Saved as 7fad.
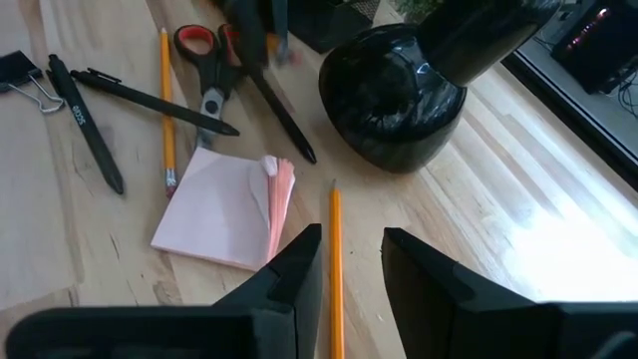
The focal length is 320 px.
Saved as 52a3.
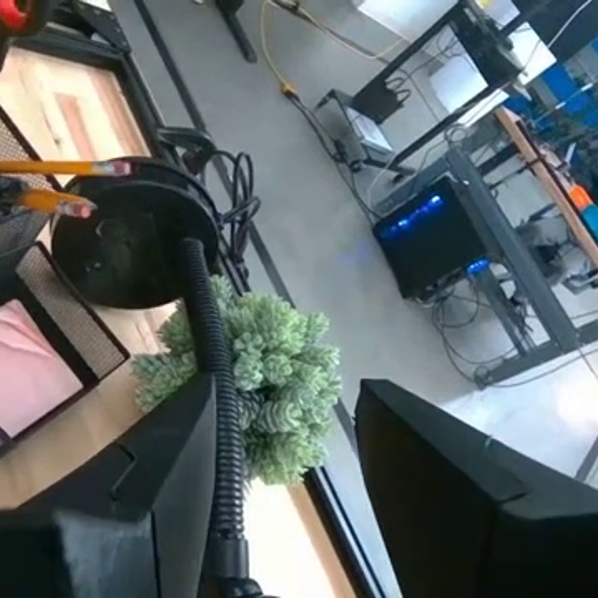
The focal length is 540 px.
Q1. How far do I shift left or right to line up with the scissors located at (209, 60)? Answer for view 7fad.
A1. Left by 11.7 centimeters.

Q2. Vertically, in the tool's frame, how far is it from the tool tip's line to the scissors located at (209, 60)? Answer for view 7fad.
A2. Up by 5.5 centimeters.

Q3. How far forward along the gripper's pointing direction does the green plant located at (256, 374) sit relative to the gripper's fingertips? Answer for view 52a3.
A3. 18.7 centimeters.

